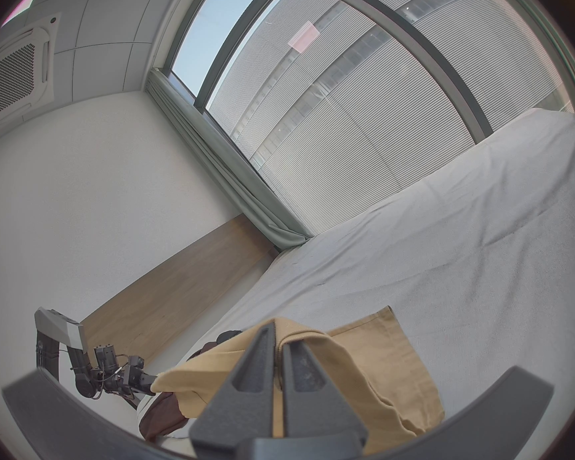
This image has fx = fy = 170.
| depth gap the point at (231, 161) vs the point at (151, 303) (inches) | 20 |
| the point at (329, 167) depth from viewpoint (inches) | 43 |
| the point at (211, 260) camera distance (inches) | 43 |
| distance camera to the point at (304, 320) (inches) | 18 |
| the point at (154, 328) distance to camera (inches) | 27 |
